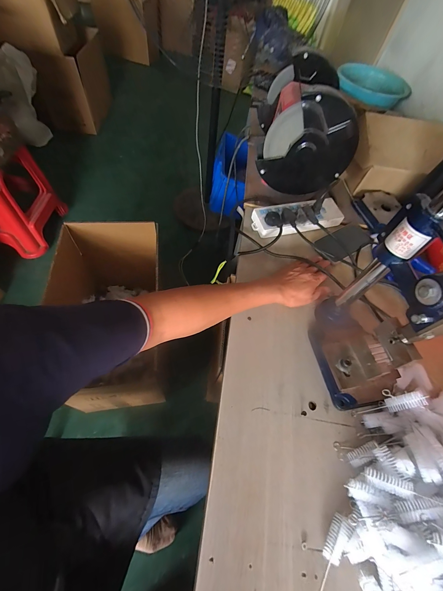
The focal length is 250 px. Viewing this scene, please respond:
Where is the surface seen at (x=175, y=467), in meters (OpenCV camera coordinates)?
(-0.094, 0.349, 0.514)

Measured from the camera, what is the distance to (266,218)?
61.0cm

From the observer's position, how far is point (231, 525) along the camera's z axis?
0.336 meters

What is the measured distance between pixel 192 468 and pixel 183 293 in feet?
1.242

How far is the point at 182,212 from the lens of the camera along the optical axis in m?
1.738

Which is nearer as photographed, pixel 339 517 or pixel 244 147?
pixel 339 517

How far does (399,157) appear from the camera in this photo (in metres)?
0.742

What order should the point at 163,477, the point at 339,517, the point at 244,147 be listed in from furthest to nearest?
the point at 244,147, the point at 163,477, the point at 339,517

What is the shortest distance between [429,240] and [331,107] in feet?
1.289

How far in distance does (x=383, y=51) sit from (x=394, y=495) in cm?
207.8

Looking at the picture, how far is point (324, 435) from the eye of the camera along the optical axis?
40.7 centimetres

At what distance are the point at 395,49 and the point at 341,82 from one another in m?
0.660

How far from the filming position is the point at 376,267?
15.30 inches

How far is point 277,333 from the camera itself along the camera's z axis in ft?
1.627

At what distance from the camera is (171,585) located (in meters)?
0.751

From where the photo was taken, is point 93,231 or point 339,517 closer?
point 339,517

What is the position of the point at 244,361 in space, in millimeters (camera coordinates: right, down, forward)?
(41, 118, 452)

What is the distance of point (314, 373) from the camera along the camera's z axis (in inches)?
18.05

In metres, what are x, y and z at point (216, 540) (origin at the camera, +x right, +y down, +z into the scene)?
(-0.006, 0.315, 0.327)

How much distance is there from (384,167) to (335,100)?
28.3 centimetres

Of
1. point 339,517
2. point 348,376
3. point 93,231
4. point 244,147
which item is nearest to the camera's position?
point 339,517

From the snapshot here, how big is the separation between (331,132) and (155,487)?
2.745ft

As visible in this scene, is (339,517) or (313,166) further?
(313,166)
